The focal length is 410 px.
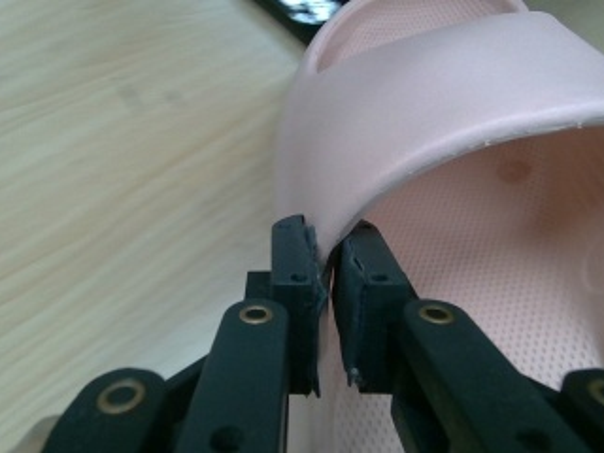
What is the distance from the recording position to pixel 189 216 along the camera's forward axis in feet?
0.628

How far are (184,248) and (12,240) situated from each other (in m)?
0.087

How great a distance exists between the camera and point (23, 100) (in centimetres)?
23.4

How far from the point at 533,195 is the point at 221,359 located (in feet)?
0.460

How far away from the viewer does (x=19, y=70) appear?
0.246 meters

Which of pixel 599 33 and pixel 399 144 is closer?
pixel 399 144

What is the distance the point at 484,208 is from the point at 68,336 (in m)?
0.177

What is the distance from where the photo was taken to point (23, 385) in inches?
6.23

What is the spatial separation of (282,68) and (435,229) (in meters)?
0.131

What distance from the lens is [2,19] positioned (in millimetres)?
271

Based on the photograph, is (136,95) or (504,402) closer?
(504,402)

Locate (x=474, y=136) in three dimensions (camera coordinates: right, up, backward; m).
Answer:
(0.034, 0.018, -0.083)

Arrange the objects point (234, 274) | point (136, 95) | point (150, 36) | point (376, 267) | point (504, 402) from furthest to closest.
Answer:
point (150, 36) > point (136, 95) > point (234, 274) > point (376, 267) > point (504, 402)

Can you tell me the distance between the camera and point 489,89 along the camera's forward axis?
8.9cm

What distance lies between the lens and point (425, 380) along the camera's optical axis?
0.203 feet

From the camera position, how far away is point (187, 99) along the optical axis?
0.744ft

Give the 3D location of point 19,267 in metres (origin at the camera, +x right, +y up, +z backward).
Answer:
(-0.132, -0.019, -0.183)
